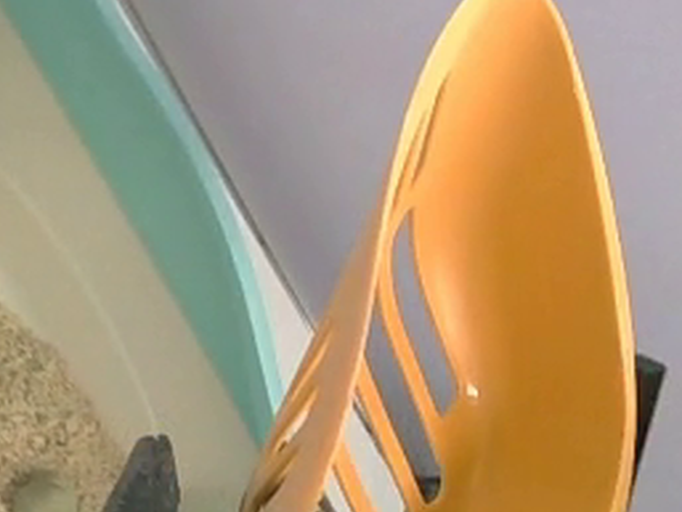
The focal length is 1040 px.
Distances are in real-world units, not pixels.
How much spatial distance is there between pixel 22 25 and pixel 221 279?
140 millimetres

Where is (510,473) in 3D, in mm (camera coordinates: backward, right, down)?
(-195, 32, 41)

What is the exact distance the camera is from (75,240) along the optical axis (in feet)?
1.641

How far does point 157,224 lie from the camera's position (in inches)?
18.48

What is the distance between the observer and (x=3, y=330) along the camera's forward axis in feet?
1.658

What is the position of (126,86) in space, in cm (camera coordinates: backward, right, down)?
(-43.1, -9.0, -7.0)

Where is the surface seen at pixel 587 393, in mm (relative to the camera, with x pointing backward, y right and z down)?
(-195, 45, 26)

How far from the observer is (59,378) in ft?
1.699

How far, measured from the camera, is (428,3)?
727mm

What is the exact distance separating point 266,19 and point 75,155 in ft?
1.056

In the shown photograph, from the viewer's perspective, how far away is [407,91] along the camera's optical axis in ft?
2.491

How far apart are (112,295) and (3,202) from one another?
2.78 inches

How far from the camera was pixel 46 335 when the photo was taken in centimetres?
52.1

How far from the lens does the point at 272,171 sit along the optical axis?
82.1 cm

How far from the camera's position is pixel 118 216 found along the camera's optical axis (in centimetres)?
48.5
